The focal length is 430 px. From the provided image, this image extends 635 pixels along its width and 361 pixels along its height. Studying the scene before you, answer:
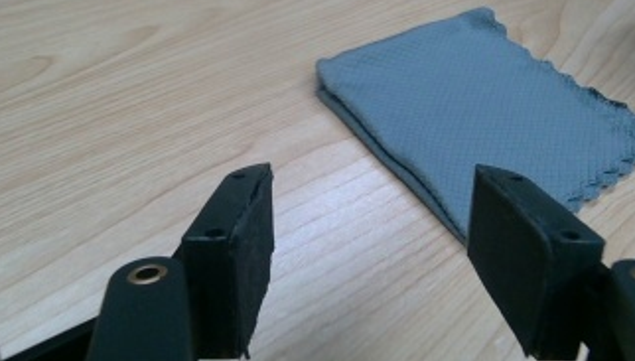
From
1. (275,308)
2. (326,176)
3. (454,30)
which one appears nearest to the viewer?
(275,308)

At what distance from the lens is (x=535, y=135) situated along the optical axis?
0.197 metres

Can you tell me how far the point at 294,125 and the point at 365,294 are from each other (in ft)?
0.265

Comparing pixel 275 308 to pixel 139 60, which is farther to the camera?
pixel 139 60

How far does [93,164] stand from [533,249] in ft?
0.507

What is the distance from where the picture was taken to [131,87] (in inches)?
7.56

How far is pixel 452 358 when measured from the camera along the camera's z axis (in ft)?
0.438

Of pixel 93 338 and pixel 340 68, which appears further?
pixel 340 68

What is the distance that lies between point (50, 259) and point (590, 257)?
5.93 inches

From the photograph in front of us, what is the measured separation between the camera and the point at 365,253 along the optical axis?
0.153 meters

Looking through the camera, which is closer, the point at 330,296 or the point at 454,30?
the point at 330,296

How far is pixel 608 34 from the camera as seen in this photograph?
0.855 ft

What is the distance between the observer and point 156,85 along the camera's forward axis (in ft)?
0.639

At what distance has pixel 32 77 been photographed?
0.623ft

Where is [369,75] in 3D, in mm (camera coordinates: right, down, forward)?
(26, -51, 209)

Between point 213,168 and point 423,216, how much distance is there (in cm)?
8.4

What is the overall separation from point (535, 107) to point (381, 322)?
0.140 m

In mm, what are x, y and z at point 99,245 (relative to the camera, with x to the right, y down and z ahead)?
(-73, 22, 146)

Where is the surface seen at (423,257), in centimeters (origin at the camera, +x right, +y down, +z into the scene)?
(3.8, 2.8, 15.4)

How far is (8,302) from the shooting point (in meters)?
0.132

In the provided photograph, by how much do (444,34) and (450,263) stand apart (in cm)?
14.3

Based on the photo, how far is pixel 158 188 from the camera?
0.162 meters

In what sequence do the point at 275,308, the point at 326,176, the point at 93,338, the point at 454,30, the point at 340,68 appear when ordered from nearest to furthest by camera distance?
1. the point at 93,338
2. the point at 275,308
3. the point at 326,176
4. the point at 340,68
5. the point at 454,30
